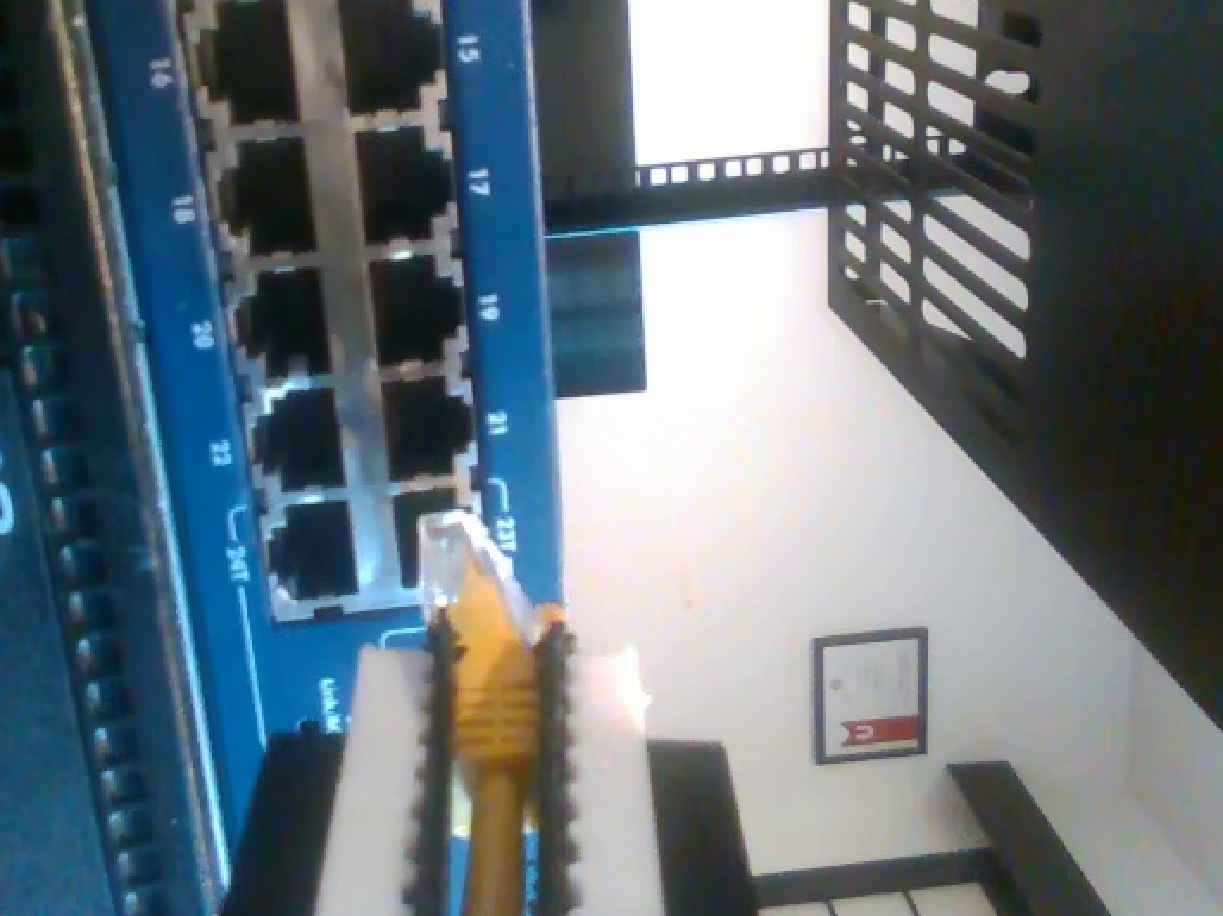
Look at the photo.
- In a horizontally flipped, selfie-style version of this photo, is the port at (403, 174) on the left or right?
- Right
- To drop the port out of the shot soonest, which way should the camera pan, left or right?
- Right
